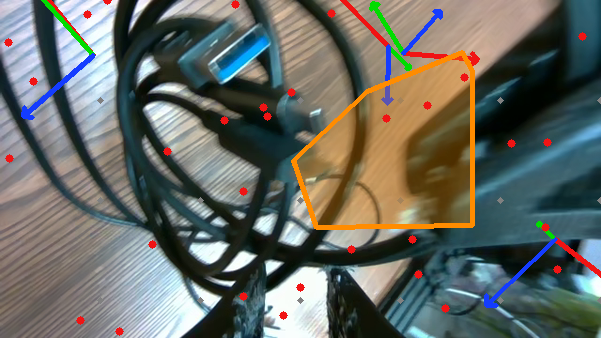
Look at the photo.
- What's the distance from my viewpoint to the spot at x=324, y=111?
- 13.3 inches
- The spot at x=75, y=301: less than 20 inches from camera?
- yes
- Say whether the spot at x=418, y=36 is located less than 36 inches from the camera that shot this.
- yes
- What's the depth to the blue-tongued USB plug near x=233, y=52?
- 3.5 inches
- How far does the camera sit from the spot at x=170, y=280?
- 10.5 inches
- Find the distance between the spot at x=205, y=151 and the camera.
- 10.8 inches
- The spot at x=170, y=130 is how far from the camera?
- 10.1 inches
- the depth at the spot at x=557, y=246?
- 12.9 inches
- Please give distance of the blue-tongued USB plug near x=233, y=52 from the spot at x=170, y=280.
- 9.6 inches
